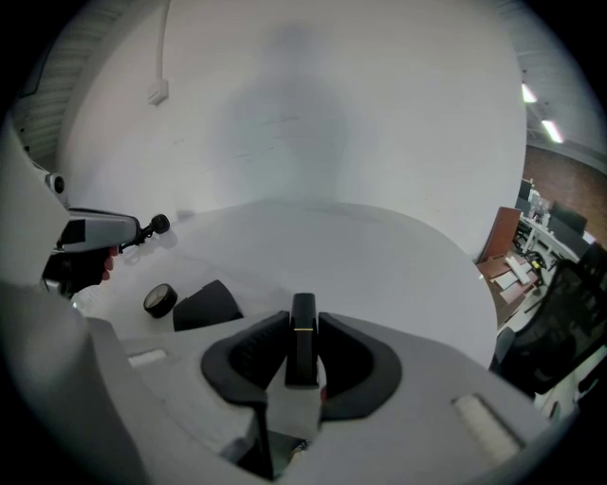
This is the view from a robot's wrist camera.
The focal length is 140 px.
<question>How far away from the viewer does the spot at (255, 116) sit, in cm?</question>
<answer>35.7</answer>
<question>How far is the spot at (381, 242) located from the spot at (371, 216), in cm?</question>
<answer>10.5</answer>
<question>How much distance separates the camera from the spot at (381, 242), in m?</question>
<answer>0.219</answer>
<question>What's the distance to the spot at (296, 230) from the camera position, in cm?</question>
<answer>28.4</answer>
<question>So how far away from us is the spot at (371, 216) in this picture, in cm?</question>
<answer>30.3</answer>
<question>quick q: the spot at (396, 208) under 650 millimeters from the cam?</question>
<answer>Yes</answer>
